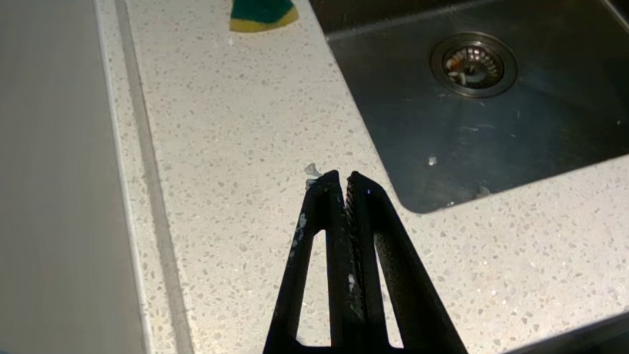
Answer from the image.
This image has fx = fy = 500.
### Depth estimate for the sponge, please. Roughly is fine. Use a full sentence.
The camera is separated from the sponge by 0.40 m.

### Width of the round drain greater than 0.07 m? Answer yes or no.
yes

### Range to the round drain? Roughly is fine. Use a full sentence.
Looking through the camera, the round drain is about 0.68 m away.

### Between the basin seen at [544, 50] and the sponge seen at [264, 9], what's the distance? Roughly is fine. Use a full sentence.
The basin seen at [544, 50] and the sponge seen at [264, 9] sit about 0.47 m from each other.

